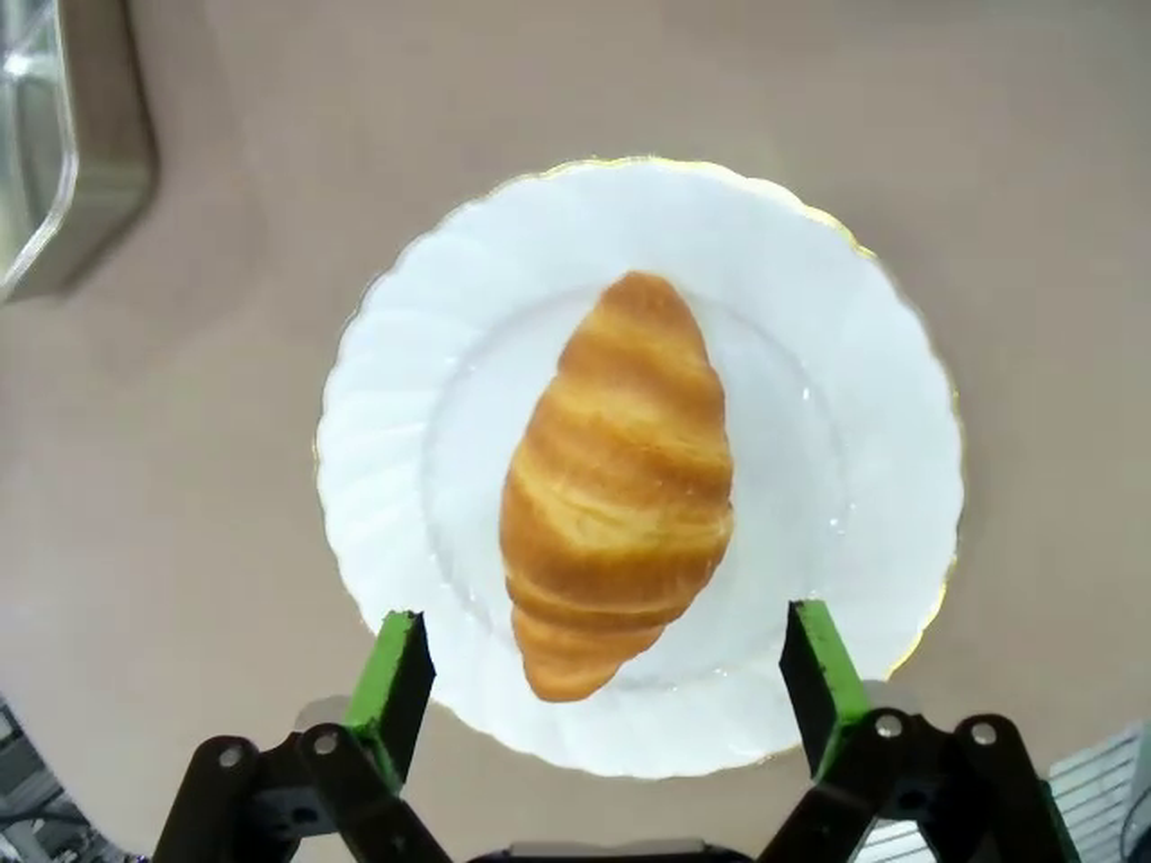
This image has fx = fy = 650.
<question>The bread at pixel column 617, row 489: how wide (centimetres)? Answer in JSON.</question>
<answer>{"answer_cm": 6.5}</answer>
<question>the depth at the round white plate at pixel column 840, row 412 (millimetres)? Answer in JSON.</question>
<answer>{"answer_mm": 187}</answer>
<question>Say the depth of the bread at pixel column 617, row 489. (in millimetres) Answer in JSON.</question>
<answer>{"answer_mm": 171}</answer>
